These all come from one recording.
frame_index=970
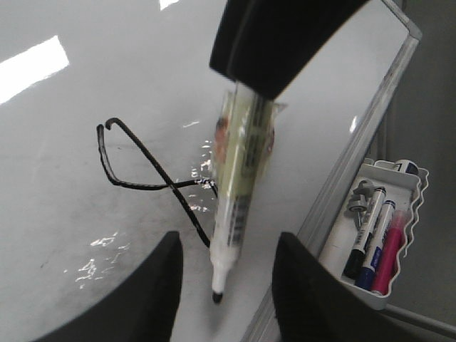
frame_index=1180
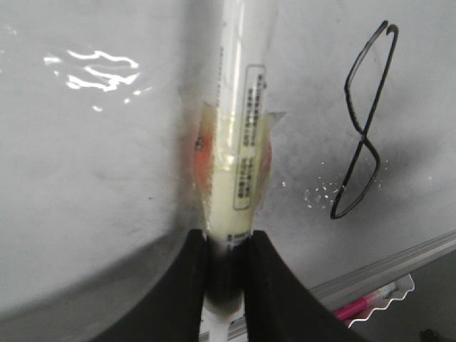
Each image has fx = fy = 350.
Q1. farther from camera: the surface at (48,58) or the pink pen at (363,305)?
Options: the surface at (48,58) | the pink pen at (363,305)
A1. the pink pen at (363,305)

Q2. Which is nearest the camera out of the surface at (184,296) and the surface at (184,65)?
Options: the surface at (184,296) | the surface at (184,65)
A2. the surface at (184,296)

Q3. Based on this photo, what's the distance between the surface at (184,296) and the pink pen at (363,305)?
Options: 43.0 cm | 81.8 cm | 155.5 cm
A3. 43.0 cm

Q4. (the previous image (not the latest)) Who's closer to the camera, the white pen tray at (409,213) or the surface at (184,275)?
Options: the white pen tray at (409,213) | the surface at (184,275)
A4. the surface at (184,275)

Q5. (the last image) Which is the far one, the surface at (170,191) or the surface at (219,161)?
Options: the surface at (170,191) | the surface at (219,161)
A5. the surface at (170,191)

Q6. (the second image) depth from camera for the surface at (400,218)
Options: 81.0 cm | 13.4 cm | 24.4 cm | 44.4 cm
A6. 24.4 cm

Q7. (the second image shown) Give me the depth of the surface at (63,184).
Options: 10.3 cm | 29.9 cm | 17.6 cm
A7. 10.3 cm

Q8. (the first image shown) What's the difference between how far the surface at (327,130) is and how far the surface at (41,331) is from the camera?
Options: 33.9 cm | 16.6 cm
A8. 16.6 cm

